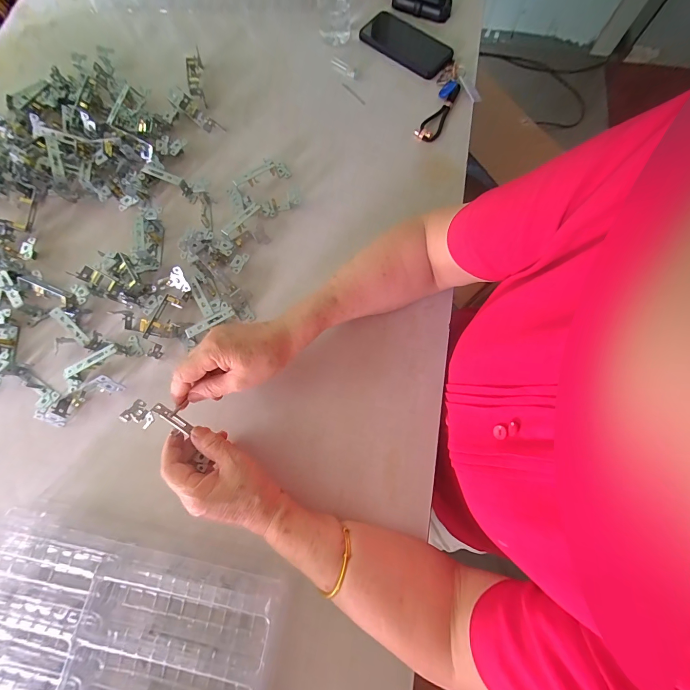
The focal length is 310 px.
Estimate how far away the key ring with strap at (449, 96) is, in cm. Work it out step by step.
Endpoints: (413, 134), (472, 82)
True span ≈ 13.3 cm
Span in pixels = √((472 − 413)² + (134 − 82)²) = 79 px
Distance = focal length × true span ÷ span in pixels = 310 × 13.3 ÷ 79 = 52.2 cm
